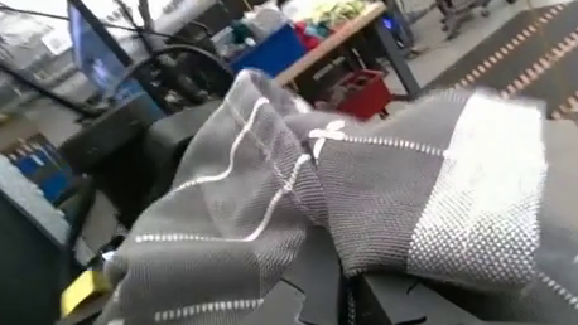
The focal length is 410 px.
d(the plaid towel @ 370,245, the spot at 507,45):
366 cm
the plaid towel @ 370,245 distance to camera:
8 cm
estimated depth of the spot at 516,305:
8 cm
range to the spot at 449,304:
7 cm
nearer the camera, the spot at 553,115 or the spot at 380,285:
the spot at 380,285
